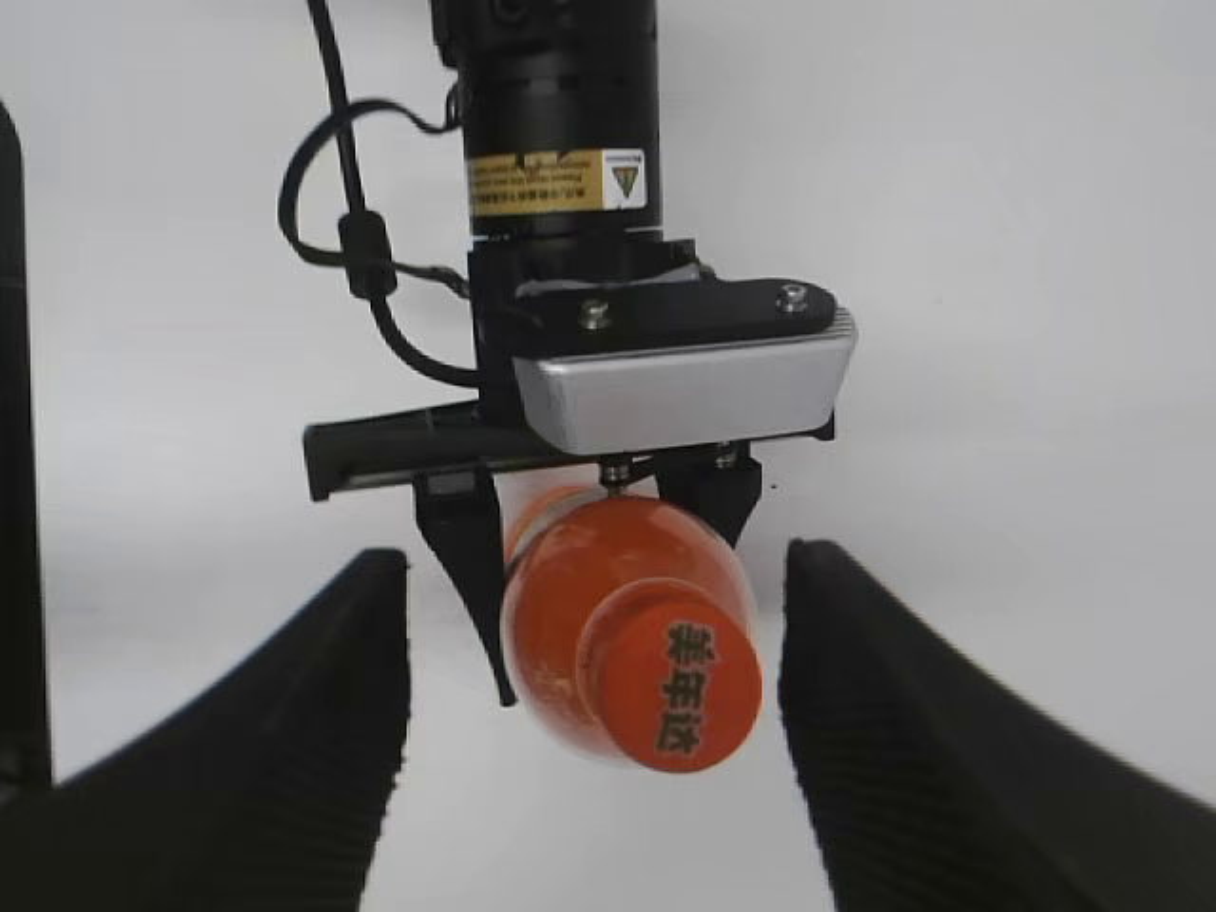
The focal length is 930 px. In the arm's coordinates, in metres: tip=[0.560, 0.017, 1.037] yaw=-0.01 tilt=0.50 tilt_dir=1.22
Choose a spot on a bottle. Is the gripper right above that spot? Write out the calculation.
Bottle: pixel (631, 607)
Going straight down, the gripper lands at: (513, 545)
Error right in the picture ≈ 0.014 m
Error up in the picture ≈ -0.006 m
Picture right, in the arm's axes = (cos(yaw), sin(yaw)) = (cos(-0.01), sin(-0.01)) = (1.000, -0.010)
Picture up, in the arm's axes = (-sin(yaw), cos(yaw)) = (0.010, 1.000)
Move = error right × picture right + error up × picture up = 0.014 × (1.000, -0.010) + (-0.006) × (0.010, 1.000) = (0.014, -0.006) m
Goal = tip + move = (0.560, 0.017) + (0.014, -0.006) = (0.574, 0.011) m
Length of the move = √(0.014² + (-0.006)²) = 0.015 m
Lined up (within 0.02 m)? 0.015 < 0.02, so yes
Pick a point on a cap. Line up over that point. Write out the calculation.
Cap: pixel (669, 665)
Going straight down, the gripper lands at: (513, 545)
Error right in the picture ≈ 0.018 m
Error up in the picture ≈ -0.014 m
Picture right, in the arm's axes = (cos(yaw), sin(yaw)) = (cos(-0.01), sin(-0.01)) = (1.000, -0.010)
Picture up, in the arm's axes = (-sin(yaw), cos(yaw)) = (0.010, 1.000)
Move = error right × picture right + error up × picture up = 0.018 × (1.000, -0.010) + (-0.014) × (0.010, 1.000) = (0.018, -0.014) m
Goal = tip + move = (0.560, 0.017) + (0.018, -0.014) = (0.578, 0.003) m
Length of the move = √(0.018² + (-0.014)²) = 0.023 m
Already lined up (within 0.02 m)? 0.023 ≥ 0.02, so no
